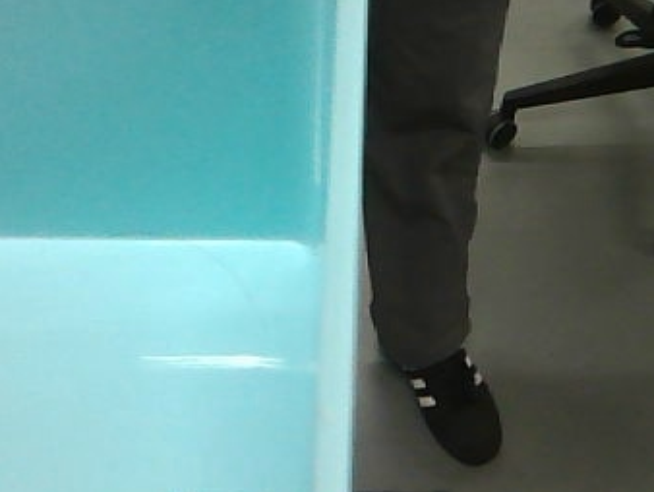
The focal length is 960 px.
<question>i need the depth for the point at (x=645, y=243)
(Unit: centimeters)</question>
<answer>~156.8 cm</answer>
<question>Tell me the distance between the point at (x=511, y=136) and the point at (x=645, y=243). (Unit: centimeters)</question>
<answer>~34.8 cm</answer>
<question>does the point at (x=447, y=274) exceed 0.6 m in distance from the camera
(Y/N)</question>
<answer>Y</answer>
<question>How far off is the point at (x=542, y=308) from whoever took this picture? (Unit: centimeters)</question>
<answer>~148.4 cm</answer>
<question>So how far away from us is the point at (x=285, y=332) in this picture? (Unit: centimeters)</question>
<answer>~25.7 cm</answer>
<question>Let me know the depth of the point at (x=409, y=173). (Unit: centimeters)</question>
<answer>~104.7 cm</answer>
